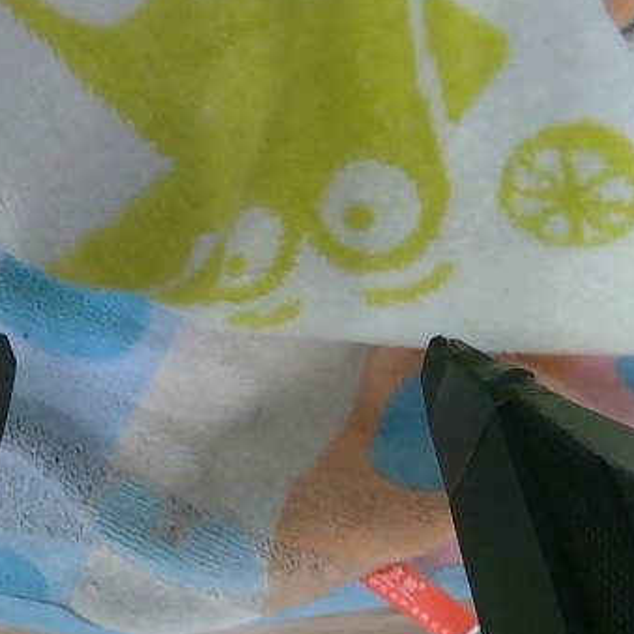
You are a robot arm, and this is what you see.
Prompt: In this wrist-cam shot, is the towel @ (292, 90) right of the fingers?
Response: Yes.

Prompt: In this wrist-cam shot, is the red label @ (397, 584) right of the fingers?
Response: Yes.

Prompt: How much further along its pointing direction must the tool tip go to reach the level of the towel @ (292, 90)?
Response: 56 millimetres.

